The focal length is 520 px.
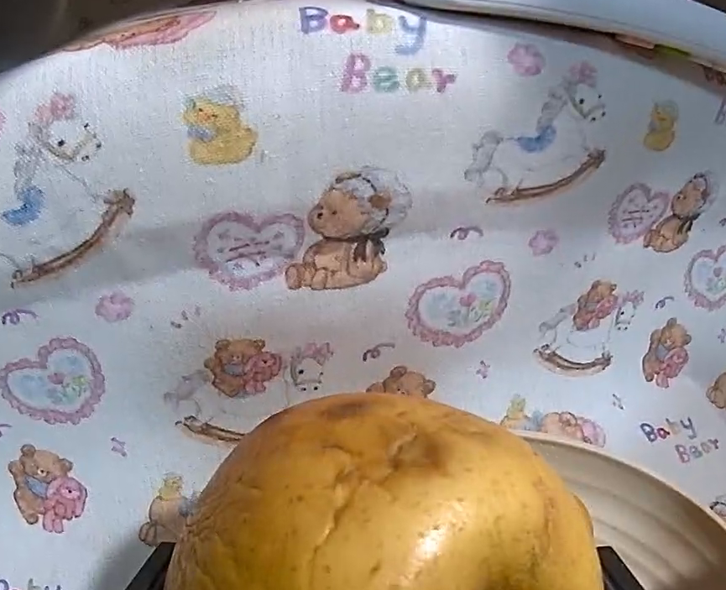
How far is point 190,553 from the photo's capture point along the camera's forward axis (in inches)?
2.83

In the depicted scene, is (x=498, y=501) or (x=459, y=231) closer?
(x=498, y=501)

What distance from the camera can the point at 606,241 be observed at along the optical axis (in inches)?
6.63

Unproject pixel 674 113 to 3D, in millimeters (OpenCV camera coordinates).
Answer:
(100, -66, 141)

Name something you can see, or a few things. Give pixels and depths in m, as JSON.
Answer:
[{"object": "cream plate", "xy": [678, 510], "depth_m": 0.133}]

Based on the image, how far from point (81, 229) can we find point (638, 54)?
0.158 metres

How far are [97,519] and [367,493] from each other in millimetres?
135

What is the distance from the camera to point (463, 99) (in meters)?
0.124

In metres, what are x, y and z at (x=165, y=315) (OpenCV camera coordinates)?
(-0.055, 0.004, 0.136)

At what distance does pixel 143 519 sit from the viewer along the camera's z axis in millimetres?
154

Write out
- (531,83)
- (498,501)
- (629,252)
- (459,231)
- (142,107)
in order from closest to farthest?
(498,501), (142,107), (531,83), (459,231), (629,252)

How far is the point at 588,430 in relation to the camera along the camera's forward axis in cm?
19.1

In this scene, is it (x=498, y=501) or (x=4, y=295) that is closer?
(x=498, y=501)

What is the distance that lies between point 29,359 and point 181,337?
1.87 inches

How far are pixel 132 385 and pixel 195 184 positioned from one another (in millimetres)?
66

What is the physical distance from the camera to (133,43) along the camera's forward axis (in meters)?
0.099

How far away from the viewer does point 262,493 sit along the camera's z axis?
0.071m

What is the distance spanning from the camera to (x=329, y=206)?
132 mm
